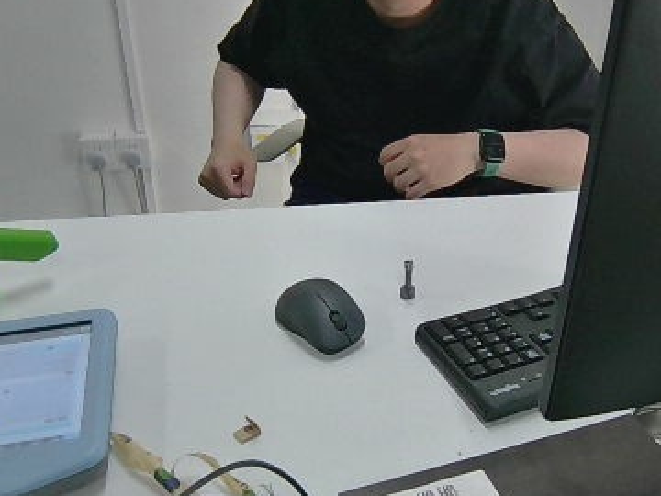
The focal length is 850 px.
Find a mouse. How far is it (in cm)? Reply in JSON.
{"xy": [313, 305], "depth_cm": 81.1}
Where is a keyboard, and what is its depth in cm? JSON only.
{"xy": [489, 349], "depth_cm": 77.8}
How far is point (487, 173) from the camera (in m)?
1.12
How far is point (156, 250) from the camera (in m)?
0.95
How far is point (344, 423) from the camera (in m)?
0.71
